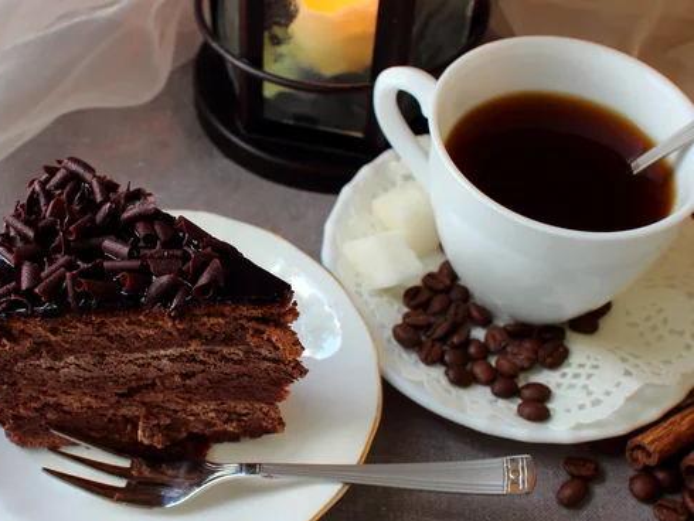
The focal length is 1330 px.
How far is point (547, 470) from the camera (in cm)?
42.8
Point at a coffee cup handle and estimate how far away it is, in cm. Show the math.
Pixel: (395, 118)
Edges: (397, 67), (427, 189)
Span in pixels = sqrt((427 - 397)^2 + (189 - 67)^2) = 126 px
True span ≈ 4.2 cm
Depth = focal length * true span / span in pixels = 1330 * 4.2 / 126 = 44.3 cm
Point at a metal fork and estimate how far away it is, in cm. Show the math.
Pixel: (213, 473)
Edges: (43, 469), (531, 473)
Span in pixels = sqrt((531 - 43)^2 + (473 - 469)^2) = 488 px
True span ≈ 14.8 cm
Depth = focal length * true span / span in pixels = 1330 * 14.8 / 488 = 40.3 cm
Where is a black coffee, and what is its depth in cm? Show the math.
Pixel: (562, 163)
Edges: (455, 129), (673, 197)
Span in pixels = sqrt((673 - 455)^2 + (197 - 129)^2) = 228 px
True span ≈ 7.6 cm
Depth = focal length * true span / span in pixels = 1330 * 7.6 / 228 = 44.3 cm
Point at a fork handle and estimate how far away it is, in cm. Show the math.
Pixel: (419, 474)
Edges: (244, 472), (533, 477)
Span in pixels = sqrt((533 - 244)^2 + (477 - 472)^2) = 289 px
True span ≈ 8.7 cm
Depth = focal length * true span / span in pixels = 1330 * 8.7 / 289 = 40.0 cm
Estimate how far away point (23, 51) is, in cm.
49.8
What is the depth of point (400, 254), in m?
0.458
